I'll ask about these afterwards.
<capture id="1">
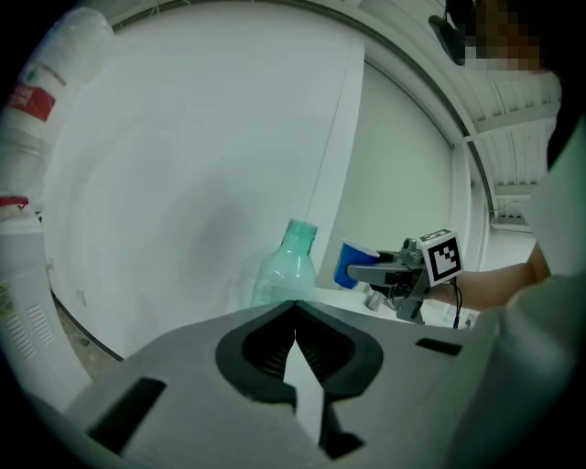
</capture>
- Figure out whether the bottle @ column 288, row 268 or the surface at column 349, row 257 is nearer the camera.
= surface at column 349, row 257
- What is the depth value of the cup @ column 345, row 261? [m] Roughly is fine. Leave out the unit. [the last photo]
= 0.23
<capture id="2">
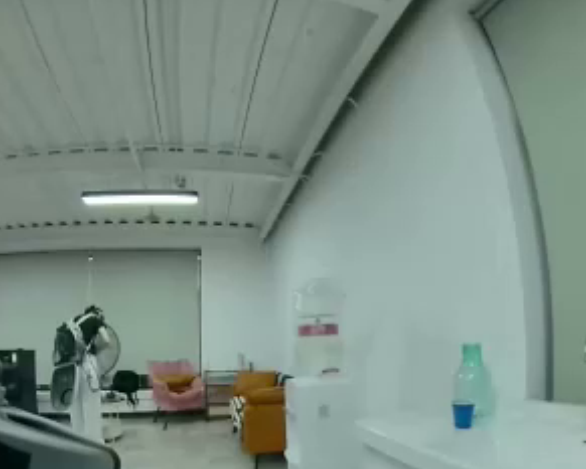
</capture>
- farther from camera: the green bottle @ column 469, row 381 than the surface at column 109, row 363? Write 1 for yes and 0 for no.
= 0
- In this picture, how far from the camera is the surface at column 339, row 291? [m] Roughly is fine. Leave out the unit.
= 1.50
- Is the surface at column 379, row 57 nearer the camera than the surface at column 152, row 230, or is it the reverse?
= surface at column 379, row 57
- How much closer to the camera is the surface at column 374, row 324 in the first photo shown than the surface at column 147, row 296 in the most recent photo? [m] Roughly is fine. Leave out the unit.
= 4.30
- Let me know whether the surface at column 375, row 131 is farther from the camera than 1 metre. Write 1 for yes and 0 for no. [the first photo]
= 0
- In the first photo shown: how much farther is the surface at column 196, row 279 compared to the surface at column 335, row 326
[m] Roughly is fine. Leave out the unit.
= 0.29
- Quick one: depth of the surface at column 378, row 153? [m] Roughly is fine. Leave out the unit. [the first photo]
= 0.61
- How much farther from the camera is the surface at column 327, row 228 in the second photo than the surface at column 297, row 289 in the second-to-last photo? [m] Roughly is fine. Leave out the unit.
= 2.32
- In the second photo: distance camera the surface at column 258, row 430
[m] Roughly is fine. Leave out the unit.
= 2.05
